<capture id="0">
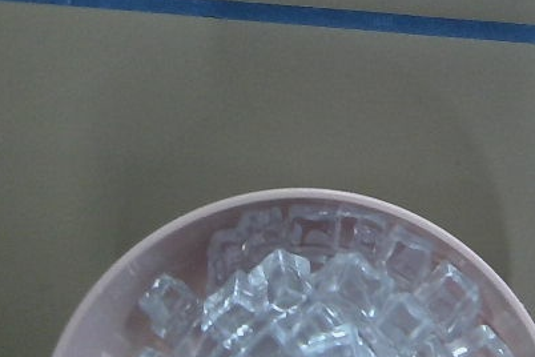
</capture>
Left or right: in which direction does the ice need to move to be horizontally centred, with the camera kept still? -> right
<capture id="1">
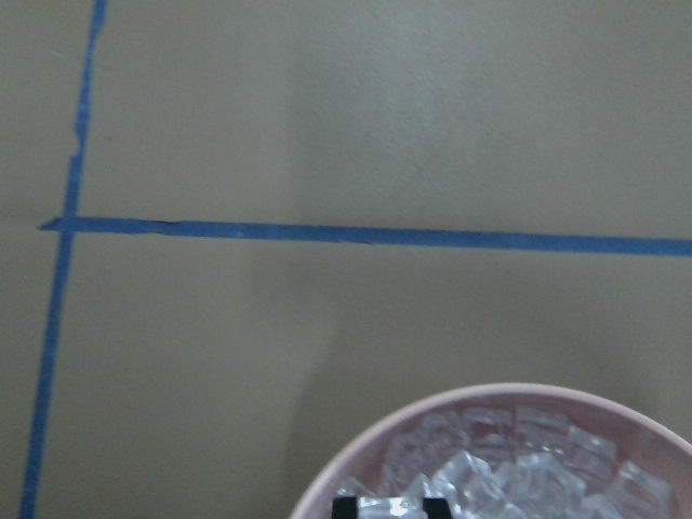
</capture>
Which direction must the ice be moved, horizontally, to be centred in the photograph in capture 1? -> left
